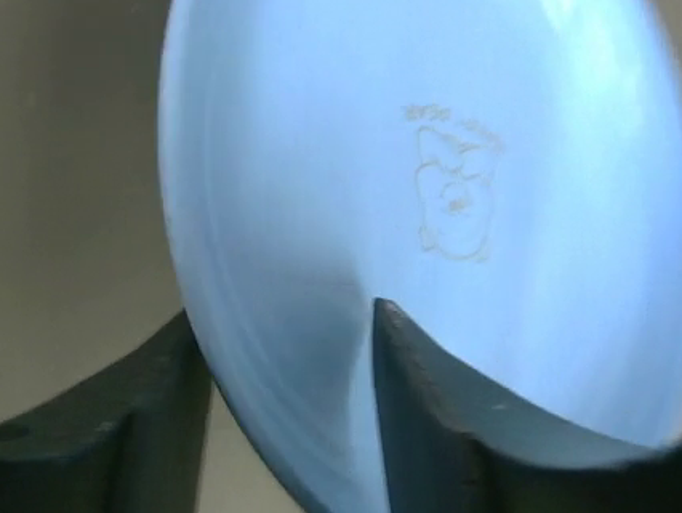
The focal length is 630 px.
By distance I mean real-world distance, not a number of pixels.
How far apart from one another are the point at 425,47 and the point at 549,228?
65mm

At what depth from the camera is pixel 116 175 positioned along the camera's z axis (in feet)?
0.59

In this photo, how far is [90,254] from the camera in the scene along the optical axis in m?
0.18

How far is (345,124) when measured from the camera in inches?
5.79

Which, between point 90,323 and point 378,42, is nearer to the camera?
point 378,42

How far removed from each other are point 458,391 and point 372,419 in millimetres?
59

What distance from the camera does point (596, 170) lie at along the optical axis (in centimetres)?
19.4

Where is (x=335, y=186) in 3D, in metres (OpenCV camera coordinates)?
(-0.002, -0.016, 0.146)

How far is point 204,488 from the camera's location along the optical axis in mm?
207

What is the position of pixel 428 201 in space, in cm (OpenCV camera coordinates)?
(2.2, -1.4, 16.3)

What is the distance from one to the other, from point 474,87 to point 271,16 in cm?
6.5

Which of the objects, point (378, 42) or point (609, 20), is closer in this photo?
point (378, 42)

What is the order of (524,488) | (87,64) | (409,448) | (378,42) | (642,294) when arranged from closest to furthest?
(524,488)
(409,448)
(378,42)
(87,64)
(642,294)

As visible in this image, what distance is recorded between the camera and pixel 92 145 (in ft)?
0.58

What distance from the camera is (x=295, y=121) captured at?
13.8cm

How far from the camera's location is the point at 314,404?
0.449ft

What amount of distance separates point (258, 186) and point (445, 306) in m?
0.06

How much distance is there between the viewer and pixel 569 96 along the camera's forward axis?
0.619ft

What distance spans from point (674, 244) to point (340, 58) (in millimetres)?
127

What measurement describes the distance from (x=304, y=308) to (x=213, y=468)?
0.10 meters

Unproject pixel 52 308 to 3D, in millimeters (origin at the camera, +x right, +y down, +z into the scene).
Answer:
(-87, 16, 182)

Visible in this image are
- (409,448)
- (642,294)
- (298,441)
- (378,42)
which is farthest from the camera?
(642,294)

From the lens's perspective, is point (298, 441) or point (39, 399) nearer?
point (298, 441)
